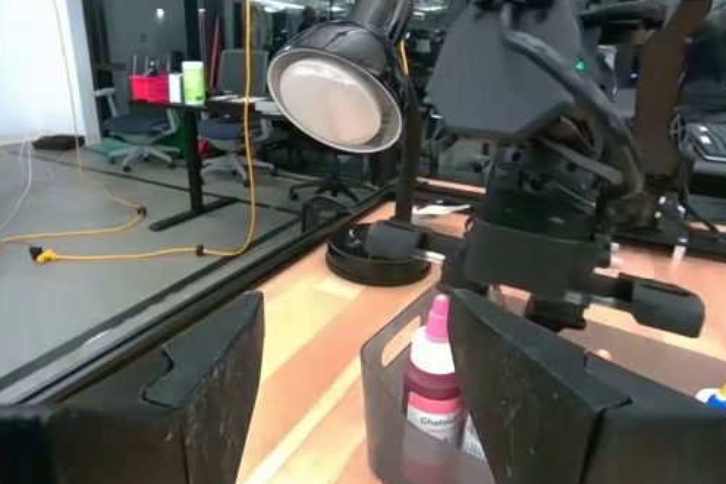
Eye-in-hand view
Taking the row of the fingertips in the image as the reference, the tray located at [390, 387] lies below it.
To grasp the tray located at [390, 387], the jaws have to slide right.
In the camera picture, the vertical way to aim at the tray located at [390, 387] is down.
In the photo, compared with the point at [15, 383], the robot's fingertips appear higher.
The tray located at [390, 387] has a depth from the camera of 287 millimetres.
